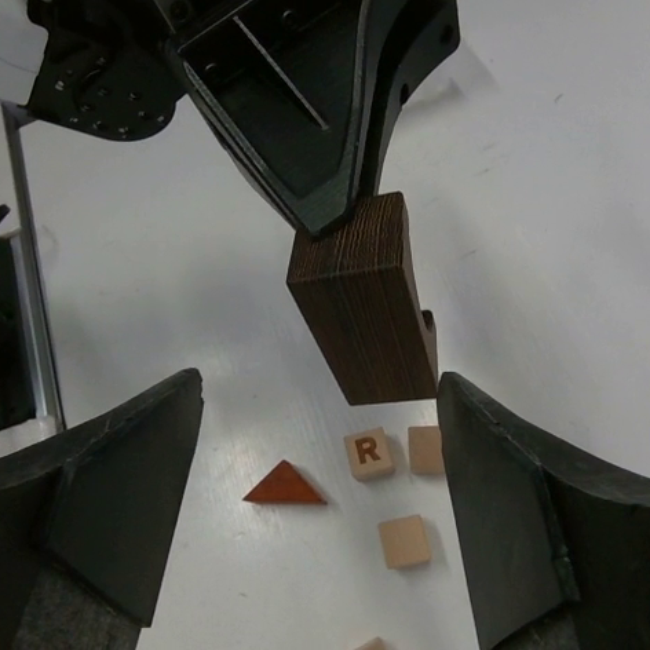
If I tell someone to run a cable straight from the camera to one object, which needs more cable, the block at pixel <368, 313> or the wedge at pixel <285, 485>?
A. the wedge B. the block

A. the wedge

Would a camera move just long enough to touch the block at pixel <368, 313> be too short to touch the wedge at pixel <285, 485>?
A. yes B. no

A. yes

